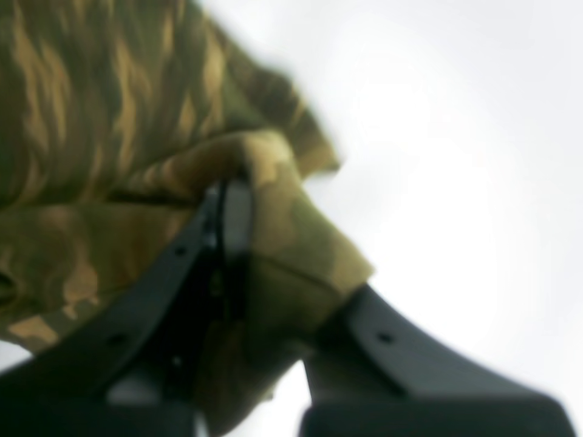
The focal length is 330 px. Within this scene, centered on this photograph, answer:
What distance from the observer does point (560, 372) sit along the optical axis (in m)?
0.302

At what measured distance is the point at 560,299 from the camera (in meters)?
0.309

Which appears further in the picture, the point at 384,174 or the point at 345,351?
the point at 384,174

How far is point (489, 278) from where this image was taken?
0.981 ft

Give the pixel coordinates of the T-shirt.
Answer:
[47,152]

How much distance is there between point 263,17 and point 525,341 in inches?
13.82

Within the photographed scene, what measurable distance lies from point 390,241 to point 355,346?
23.4 cm

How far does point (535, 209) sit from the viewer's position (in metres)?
0.316

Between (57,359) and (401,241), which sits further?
(401,241)

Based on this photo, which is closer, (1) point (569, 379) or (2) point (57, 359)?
(2) point (57, 359)

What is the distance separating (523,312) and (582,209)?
0.111 metres

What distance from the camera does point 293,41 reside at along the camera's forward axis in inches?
11.36

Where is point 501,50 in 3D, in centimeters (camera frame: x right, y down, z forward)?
(19.3, -15.6, 33.0)

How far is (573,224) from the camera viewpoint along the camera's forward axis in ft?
1.055

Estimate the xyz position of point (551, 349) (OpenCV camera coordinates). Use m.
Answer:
(0.216, 0.110, 0.302)

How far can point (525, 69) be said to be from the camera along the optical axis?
1.091ft

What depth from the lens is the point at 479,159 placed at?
311 mm

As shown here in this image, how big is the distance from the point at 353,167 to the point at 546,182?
17.8 centimetres
